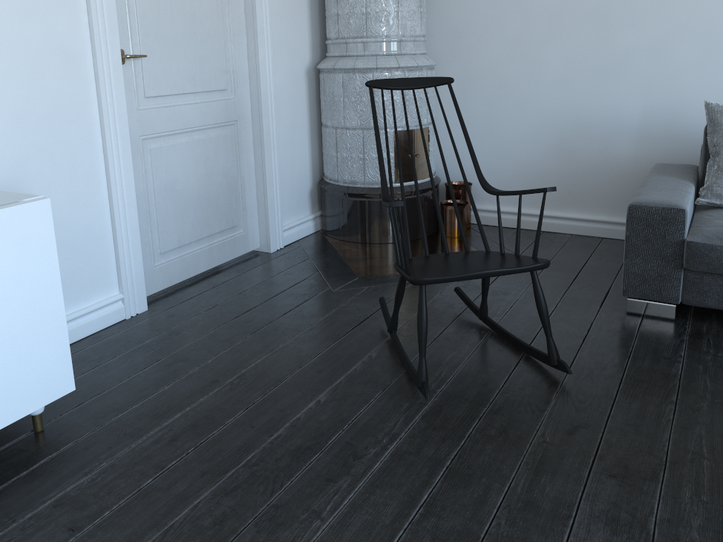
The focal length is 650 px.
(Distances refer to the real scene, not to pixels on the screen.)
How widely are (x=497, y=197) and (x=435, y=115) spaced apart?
1803mm

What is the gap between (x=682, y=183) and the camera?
2942 mm

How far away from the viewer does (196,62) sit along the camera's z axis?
312cm

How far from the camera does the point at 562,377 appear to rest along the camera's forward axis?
2.31 meters

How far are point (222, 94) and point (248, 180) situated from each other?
0.51 m

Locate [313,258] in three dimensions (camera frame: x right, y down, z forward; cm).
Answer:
(-27, -7, 366)

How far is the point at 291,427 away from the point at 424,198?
6.93 feet

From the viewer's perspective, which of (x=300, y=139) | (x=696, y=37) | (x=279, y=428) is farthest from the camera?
(x=300, y=139)

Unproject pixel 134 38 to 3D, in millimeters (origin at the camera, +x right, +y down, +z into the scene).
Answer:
(-1003, -1024, 2788)

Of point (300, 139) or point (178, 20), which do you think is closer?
point (178, 20)

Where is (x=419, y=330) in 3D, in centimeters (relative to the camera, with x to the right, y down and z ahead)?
(19, 19, 219)

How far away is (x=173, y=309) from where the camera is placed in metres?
3.00

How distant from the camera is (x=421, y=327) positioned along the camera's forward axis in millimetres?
2185

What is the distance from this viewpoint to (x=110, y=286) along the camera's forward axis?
2.84 meters

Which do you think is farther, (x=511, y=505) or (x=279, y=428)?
(x=279, y=428)

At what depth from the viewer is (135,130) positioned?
2.87 meters

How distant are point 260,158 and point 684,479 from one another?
8.45 ft

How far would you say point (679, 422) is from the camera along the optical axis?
2.04m

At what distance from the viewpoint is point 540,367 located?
7.82 feet

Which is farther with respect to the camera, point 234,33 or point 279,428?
point 234,33

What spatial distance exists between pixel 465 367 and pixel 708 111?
1.74 metres

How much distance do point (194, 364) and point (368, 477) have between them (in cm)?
93

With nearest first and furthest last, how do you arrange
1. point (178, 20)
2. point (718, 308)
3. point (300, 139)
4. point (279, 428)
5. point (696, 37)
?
1. point (279, 428)
2. point (718, 308)
3. point (178, 20)
4. point (696, 37)
5. point (300, 139)
